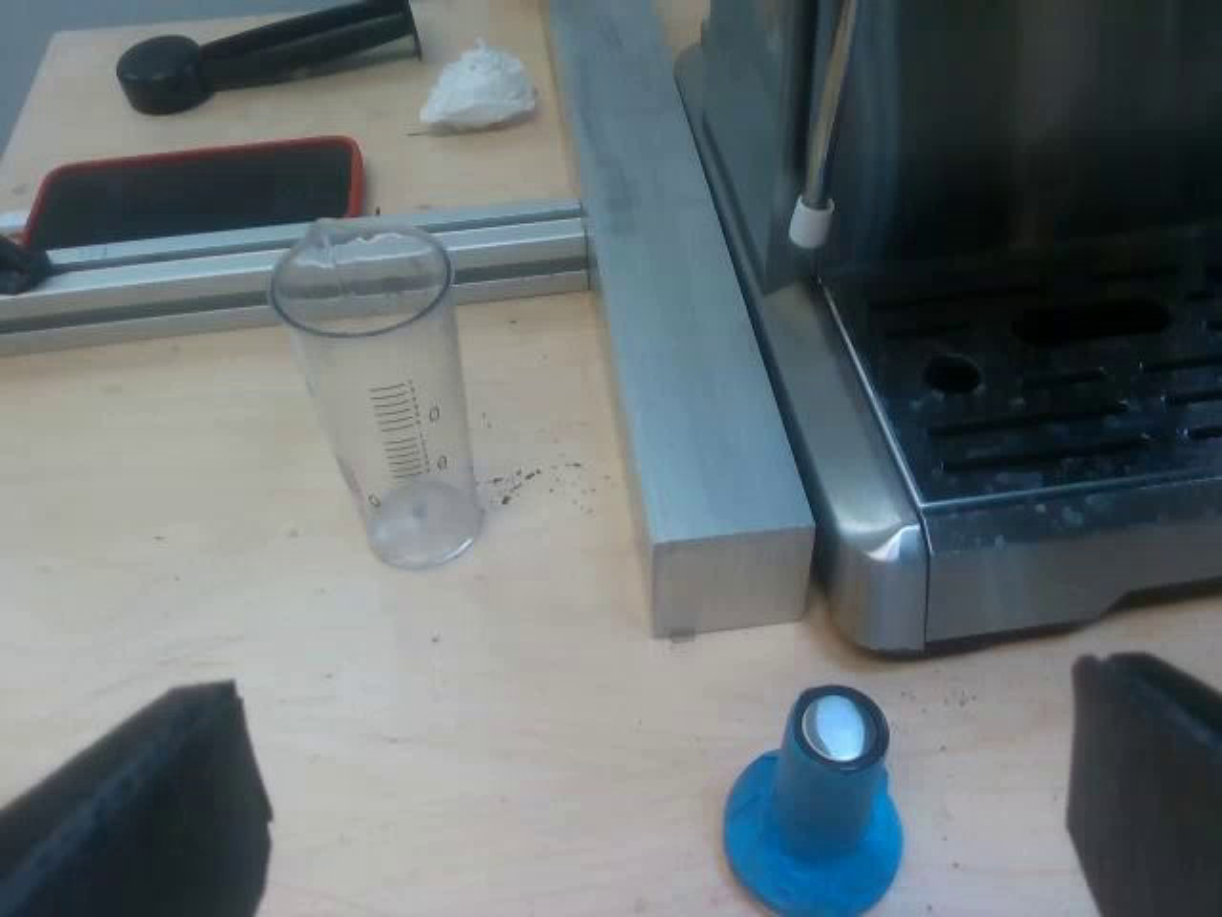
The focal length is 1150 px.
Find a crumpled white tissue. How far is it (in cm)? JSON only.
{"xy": [478, 86], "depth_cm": 57.7}
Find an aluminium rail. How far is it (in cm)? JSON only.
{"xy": [172, 281], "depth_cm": 47.3}
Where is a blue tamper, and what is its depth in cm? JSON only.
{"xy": [816, 803], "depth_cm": 29.4}
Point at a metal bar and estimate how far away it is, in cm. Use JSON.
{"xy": [678, 325], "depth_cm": 41.4}
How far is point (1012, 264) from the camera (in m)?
0.42
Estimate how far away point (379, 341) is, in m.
0.32
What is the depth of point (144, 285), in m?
0.47
